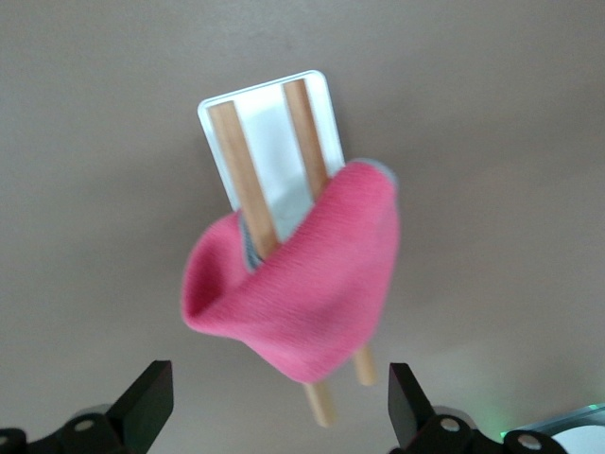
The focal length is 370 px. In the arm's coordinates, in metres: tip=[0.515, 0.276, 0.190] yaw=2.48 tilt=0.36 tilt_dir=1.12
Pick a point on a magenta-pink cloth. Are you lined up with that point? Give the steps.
Magenta-pink cloth: at (309, 305)
Going straight down, the gripper lands at: (279, 302)
Error right in the image ≈ 0.017 m
Error up in the image ≈ -0.006 m
Image right, in the arm's axes = (cos(yaw), sin(yaw)) = (cos(2.48), sin(2.48)) = (-0.789, 0.614)
Image up, in the arm's axes = (-sin(yaw), cos(yaw)) = (-0.614, -0.789)
Move = error right · image right + error up · image up = 0.017 · (-0.789, 0.614) + (-0.006) · (-0.614, -0.789) = (-0.010, 0.015) m
New position = tip + move = (0.515, 0.276) + (-0.010, 0.015) = (0.505, 0.291) m
Length of the move = √((-0.010)² + 0.015²) = 0.018 m
Lined up (within 0.02 m)? 0.018 < 0.02, so yes
